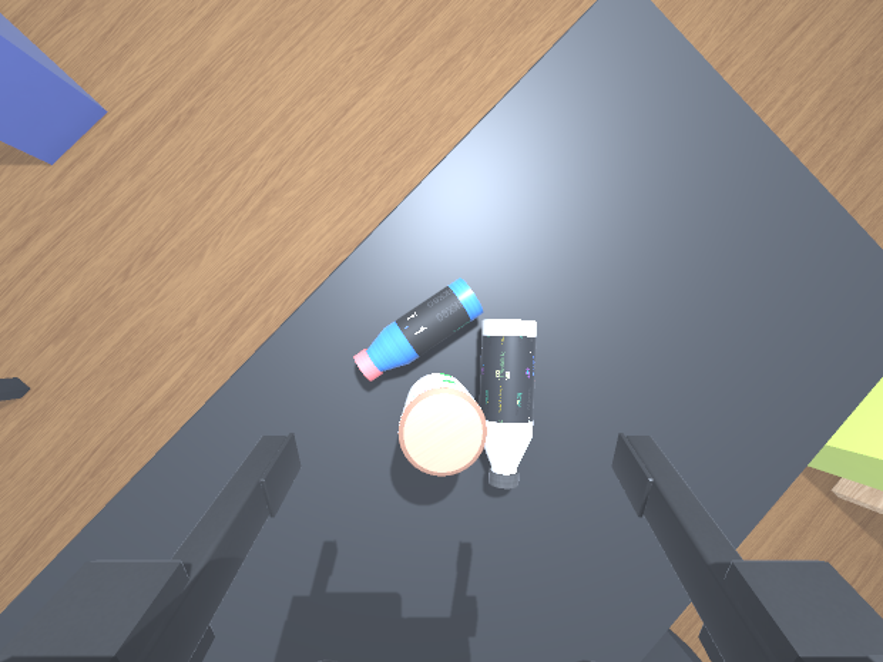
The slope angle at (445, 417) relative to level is 0°.
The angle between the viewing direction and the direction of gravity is 3°.
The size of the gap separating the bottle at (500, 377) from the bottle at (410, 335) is 0.5 cm.
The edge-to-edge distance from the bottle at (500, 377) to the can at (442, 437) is 0.8 cm.
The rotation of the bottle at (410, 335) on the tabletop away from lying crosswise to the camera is 34°.
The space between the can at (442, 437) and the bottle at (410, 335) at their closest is 2.0 cm.
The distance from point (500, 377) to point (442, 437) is 9.8 cm.
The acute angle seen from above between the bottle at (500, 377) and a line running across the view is 88°.
